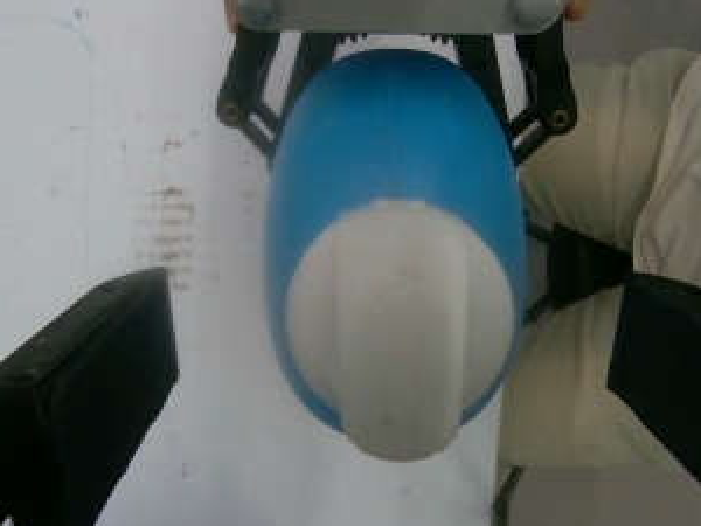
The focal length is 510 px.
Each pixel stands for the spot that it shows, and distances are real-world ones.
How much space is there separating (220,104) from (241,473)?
0.985 ft

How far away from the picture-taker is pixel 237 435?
0.37 meters

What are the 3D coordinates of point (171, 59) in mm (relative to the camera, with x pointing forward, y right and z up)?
(358, -128, 146)

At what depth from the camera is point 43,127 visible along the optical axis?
36.3 cm

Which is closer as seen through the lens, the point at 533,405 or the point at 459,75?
the point at 459,75

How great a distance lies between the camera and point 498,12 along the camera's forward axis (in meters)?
0.07

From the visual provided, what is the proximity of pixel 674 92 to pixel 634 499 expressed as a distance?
2.936 feet

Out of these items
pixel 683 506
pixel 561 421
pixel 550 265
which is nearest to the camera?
pixel 561 421

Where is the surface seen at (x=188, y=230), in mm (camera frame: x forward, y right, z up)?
(364, -117, 24)

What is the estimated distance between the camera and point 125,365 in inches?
3.73

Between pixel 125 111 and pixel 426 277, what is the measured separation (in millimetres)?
361

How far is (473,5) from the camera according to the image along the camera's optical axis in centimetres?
7.3

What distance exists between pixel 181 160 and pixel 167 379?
278 mm

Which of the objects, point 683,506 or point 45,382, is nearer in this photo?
point 45,382

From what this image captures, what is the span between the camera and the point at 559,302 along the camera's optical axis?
61.4 centimetres

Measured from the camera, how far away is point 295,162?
3.49 inches

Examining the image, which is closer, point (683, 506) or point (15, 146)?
point (15, 146)

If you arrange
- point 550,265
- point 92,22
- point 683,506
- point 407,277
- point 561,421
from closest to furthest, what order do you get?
point 407,277
point 92,22
point 561,421
point 550,265
point 683,506

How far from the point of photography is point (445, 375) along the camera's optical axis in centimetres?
6.6

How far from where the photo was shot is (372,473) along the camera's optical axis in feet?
1.22

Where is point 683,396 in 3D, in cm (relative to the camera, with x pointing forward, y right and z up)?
(9.3, 6.1, -2.4)

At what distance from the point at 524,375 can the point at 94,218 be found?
41.5 centimetres

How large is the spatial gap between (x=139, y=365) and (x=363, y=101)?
67mm
